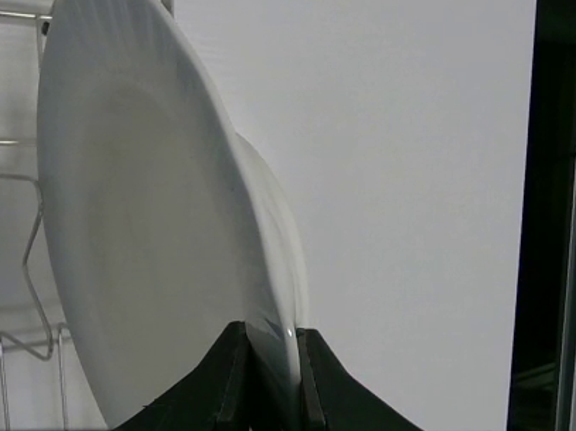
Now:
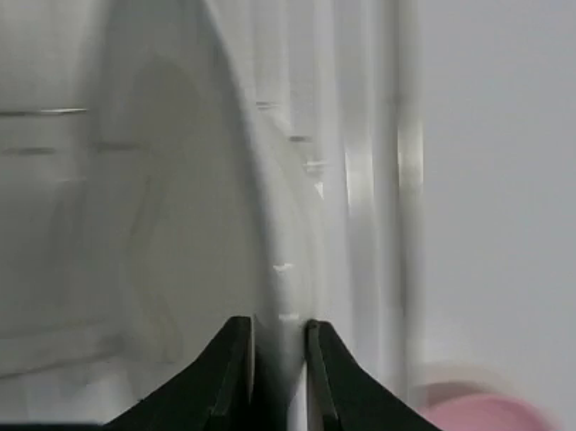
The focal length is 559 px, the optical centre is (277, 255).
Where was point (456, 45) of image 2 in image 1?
[279, 81]
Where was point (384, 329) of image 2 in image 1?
hidden
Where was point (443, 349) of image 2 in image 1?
hidden
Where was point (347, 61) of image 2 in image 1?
hidden
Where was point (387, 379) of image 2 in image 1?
hidden
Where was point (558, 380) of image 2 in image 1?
[377, 375]
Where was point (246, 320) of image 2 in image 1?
on the gripper
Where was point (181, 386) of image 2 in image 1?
on the gripper
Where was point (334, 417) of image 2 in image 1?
on the gripper
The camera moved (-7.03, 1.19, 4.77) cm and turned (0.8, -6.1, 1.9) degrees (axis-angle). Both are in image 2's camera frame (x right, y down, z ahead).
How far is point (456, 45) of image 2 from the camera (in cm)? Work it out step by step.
Same point in image 1: (279, 81)
Lens distortion: small
Corrected for the turn = (279, 81) rotated by (-0.8, 6.1, -1.9) degrees = (333, 88)
Shift in x = 333 - 456 = -123 px
Pixels from centre = 333 - 277 = 56 px
Depth = (focal length * move right - pixels from centre * move ahead) / shift = (559 * (-7.03) - 56 * 4.77) / (-123) = (-3929.77 - 267.12) / (-123) = -4196.89 / (-123) = 34.1 cm
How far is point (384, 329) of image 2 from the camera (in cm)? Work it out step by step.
Same point in image 1: hidden, so can't triangulate
Depth: about 33.1 cm
